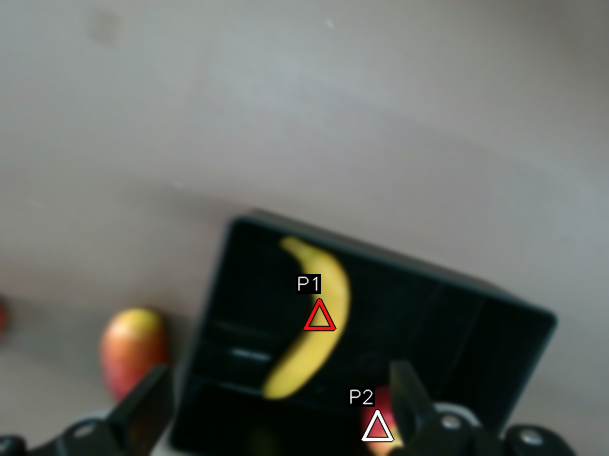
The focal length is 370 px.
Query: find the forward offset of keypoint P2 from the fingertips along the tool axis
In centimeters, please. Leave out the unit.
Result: 23.4
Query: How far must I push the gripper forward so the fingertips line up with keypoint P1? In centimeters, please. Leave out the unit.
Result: 23.3
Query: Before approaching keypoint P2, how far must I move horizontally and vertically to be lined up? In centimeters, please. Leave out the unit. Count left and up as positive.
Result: [-9.0, -17.7]
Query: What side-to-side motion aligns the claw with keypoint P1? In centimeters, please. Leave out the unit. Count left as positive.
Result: -2.3
